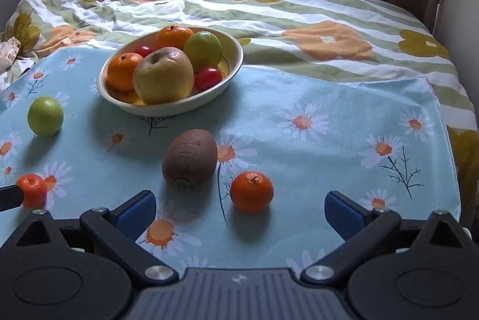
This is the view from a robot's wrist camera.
Would a rightward swipe starting at the green fruit at column 46, row 112, as seen by the camera, head toward the wrinkled brown apple?

Yes.

If the green fruit at column 46, row 112 should be pushed away from the kiwi, do the fingers go on its right or left side in the camera image?

Right.

Which is nearer to bumping into the top border of the picture: the wrinkled brown apple or the kiwi?

The wrinkled brown apple.

